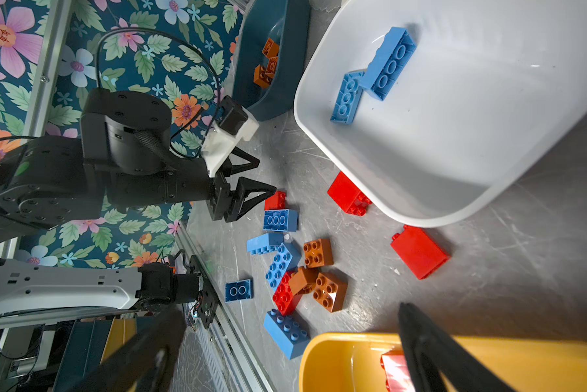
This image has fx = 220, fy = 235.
Q: how much further forward from the jaw tips to the white tub at pixel x=486, y=98
Report lengths in cm. A rough figure will do. Digits only.
A: 14
Q: Still short of the yellow tub at pixel x=536, y=365 after the jaws advance 3.5 centimeters straight ahead? Return a boolean.
A: false
Q: Work out how much the end effector should move sideways and vertically to point at the yellow tub at pixel x=536, y=365. Report lengths in cm. A rough figure will do. Digits only. Positive means right and down.
A: 17, 8
Q: can u tell if the white tub at pixel x=486, y=98 is left or right of gripper
A: right
